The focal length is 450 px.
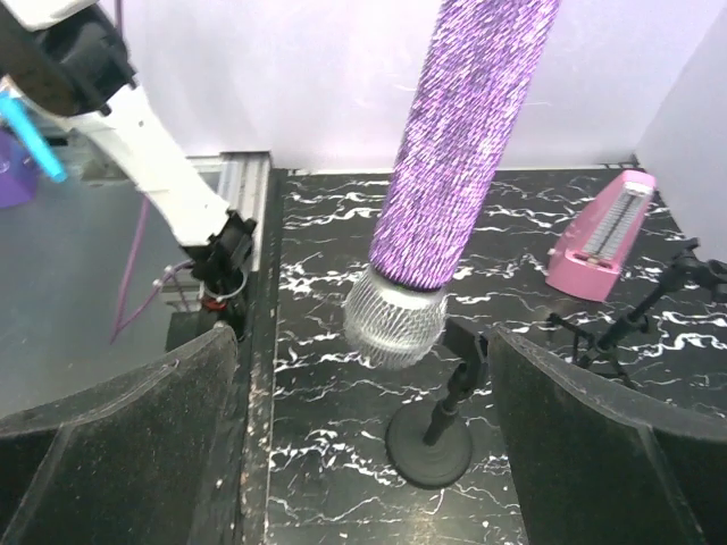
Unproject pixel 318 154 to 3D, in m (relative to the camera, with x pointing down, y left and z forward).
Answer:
(-0.242, 0.090, 0.881)

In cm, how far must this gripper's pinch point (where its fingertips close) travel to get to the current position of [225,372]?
4.4

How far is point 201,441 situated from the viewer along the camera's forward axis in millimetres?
120

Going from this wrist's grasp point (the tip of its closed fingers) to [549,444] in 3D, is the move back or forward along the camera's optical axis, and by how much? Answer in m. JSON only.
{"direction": "back", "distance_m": 0.049}

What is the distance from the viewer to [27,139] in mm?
809

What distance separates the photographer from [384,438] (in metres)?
0.57

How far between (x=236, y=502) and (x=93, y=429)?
53.3cm

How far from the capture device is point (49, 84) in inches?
15.27

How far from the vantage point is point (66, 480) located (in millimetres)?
66

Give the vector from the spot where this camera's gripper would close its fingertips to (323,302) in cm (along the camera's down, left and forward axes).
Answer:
(2.0, 6.1, 53.8)

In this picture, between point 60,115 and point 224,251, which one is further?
point 224,251

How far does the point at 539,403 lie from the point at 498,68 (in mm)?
116

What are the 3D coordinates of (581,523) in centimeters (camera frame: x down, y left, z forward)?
(4.8, -4.2, 8.6)

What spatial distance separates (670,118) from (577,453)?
94.1cm

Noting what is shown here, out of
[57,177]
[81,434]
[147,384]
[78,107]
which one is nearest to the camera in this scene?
[81,434]

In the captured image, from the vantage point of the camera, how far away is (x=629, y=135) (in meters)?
0.88

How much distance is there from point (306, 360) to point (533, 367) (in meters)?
0.55

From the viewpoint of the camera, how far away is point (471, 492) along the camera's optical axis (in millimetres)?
538

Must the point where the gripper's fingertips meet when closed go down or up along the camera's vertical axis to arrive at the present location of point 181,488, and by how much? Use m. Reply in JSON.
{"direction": "down", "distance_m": 0.031}

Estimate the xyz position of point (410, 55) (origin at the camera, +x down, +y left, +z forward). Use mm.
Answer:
(-361, -76, 721)

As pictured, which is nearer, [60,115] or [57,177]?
[60,115]

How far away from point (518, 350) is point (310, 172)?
778 millimetres

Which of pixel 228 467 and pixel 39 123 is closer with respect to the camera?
pixel 228 467

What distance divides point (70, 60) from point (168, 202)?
175mm

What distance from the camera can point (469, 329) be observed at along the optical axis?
35.6cm

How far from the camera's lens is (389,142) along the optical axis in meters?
0.86

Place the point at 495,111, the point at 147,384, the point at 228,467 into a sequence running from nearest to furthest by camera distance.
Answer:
the point at 147,384 → the point at 495,111 → the point at 228,467
